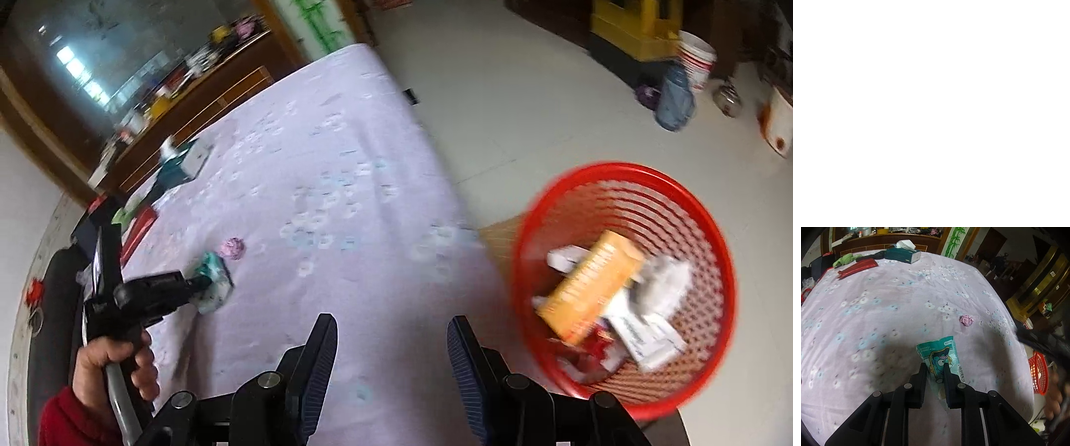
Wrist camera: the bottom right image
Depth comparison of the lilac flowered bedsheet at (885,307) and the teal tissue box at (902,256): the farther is the teal tissue box.
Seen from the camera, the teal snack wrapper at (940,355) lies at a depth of 5 inches.
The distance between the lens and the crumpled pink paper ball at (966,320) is 10 inches.
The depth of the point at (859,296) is 8 inches.
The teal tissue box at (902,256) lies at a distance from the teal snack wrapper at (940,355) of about 17 inches.
